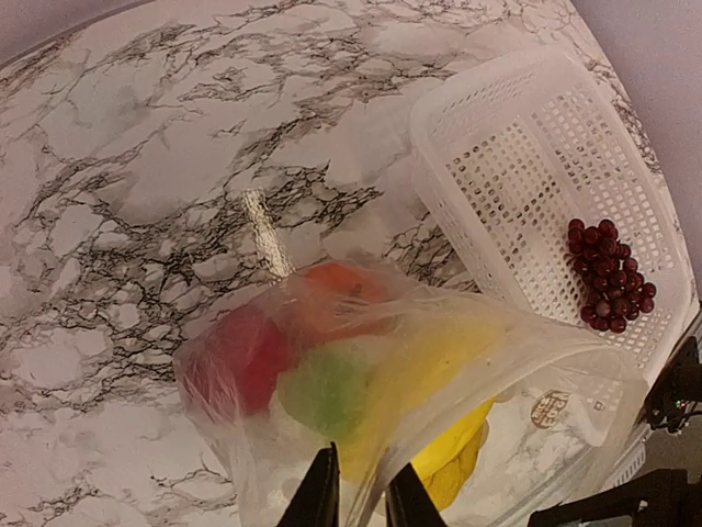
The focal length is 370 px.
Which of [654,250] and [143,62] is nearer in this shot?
[143,62]

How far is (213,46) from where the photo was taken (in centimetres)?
31.7

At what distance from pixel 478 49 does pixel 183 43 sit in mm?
357

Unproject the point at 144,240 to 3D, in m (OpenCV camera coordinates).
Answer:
(-0.184, -0.026, 0.283)

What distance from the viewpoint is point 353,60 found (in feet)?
1.165

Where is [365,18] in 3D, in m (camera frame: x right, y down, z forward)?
(0.009, -0.298, 0.367)

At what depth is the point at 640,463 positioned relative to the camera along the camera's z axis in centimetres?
41.1

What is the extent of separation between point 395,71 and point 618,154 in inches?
10.65

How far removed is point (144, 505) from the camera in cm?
25.2

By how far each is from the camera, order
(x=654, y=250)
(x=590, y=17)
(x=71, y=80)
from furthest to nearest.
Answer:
(x=590, y=17) > (x=654, y=250) > (x=71, y=80)

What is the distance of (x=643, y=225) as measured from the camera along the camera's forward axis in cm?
35.3

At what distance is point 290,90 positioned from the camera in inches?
13.09

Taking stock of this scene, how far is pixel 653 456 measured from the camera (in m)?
0.420

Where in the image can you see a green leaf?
(324,390)

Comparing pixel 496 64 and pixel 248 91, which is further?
pixel 248 91

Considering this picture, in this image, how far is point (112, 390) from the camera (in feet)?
0.854

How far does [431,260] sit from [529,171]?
6.89 inches
